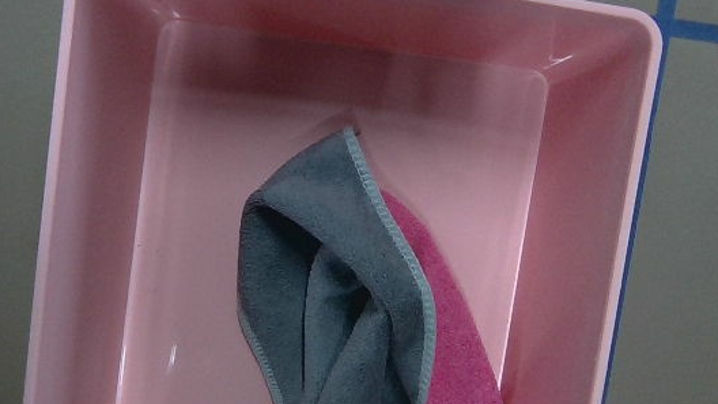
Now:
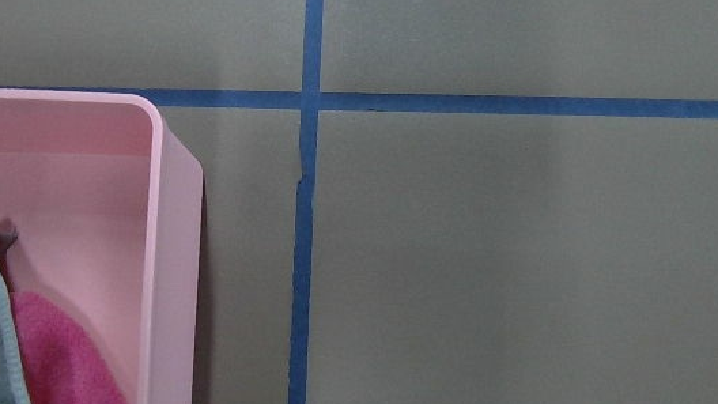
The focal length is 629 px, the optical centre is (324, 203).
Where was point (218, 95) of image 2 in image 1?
hidden
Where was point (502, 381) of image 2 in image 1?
out of view
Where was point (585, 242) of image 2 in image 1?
out of view
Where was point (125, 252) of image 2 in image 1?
[467, 159]
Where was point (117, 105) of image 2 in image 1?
[610, 17]
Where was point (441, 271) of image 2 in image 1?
out of view
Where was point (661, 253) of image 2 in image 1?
out of view
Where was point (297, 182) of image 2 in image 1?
hidden
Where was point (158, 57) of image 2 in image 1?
out of view
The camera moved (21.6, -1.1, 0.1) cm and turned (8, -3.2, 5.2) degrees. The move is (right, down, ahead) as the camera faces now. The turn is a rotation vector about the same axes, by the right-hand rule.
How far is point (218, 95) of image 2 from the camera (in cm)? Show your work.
Same point in image 1: hidden, so can't triangulate
Depth by eye: about 36.5 cm
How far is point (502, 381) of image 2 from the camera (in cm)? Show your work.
Same point in image 1: out of view, so can't triangulate
Depth by eye: about 34.4 cm
